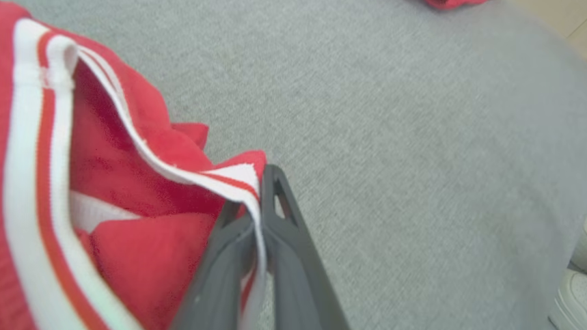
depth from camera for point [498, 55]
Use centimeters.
Roughly 30.6 cm.
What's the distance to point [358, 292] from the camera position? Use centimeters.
It's 16.8 cm away.
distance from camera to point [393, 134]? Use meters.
Roughly 0.222 m from the viewpoint.
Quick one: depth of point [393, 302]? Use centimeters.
17.3 cm or so.
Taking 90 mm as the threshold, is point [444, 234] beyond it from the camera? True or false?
True.
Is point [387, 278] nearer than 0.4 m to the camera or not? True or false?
True.
